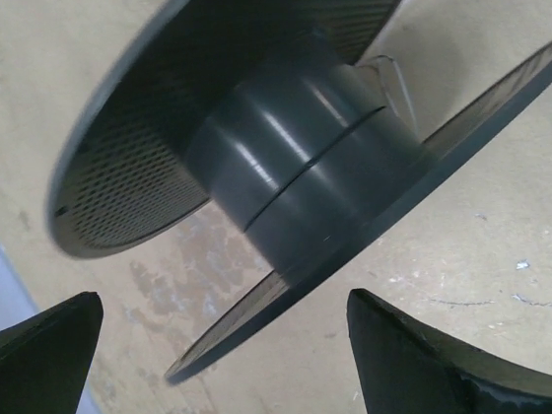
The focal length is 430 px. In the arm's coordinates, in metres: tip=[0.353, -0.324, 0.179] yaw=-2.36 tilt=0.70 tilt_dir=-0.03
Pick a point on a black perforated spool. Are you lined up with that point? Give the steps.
Black perforated spool: at (125, 190)
Where the gripper would land if lowered vertically: (357, 197)
Offset right in the picture ≈ -0.039 m
Offset up in the picture ≈ 0.036 m
Picture right, in the arm's axes = (cos(yaw), sin(yaw)) = (cos(-2.36), sin(-2.36)) = (-0.710, -0.704)
Picture up, in the arm's axes = (-sin(yaw), cos(yaw)) = (0.704, -0.710)
Move = offset right × picture right + offset up × picture up = -0.039 × (-0.710, -0.704) + 0.036 × (0.704, -0.710) = (0.053, 0.002) m
Target = tip + move = (0.353, -0.324) + (0.053, 0.002) = (0.406, -0.322) m
Length of the move = √(0.053² + 0.002²) = 0.053 m
Lined up (within 0.02 m)? 0.053 ≥ 0.02, so no
